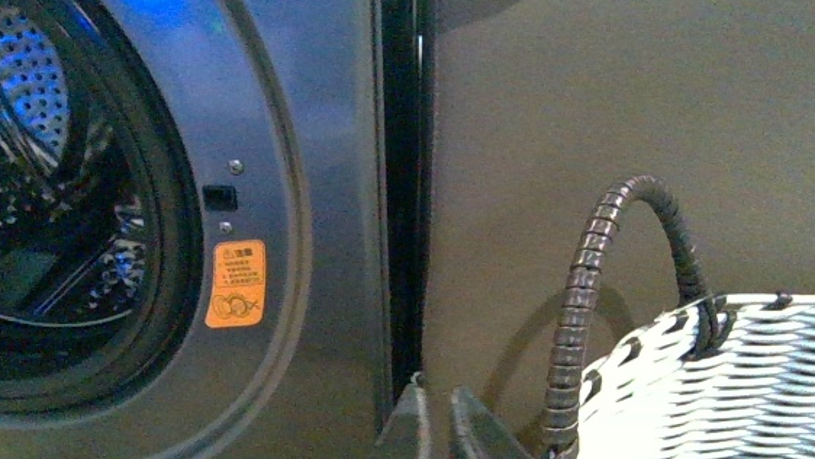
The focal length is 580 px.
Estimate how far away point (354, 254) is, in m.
0.324
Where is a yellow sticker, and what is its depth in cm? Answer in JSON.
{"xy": [235, 282], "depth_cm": 34.5}
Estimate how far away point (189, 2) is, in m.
0.265
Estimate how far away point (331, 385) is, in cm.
37.1
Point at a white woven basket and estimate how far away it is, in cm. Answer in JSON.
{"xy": [735, 451], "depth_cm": 35.5}
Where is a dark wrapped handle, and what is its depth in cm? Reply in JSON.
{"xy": [592, 292], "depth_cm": 19.9}
